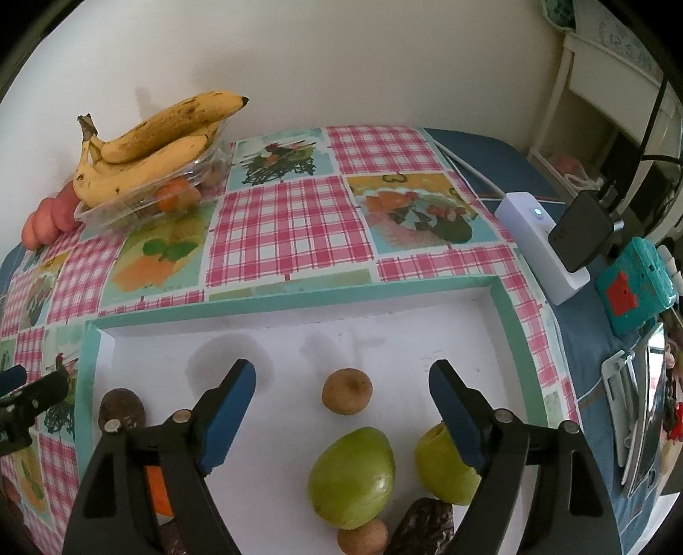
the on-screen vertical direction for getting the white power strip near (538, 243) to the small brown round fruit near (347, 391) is down
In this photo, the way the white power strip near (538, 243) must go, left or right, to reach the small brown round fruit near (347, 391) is left.
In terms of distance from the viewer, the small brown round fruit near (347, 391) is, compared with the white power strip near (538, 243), closer.
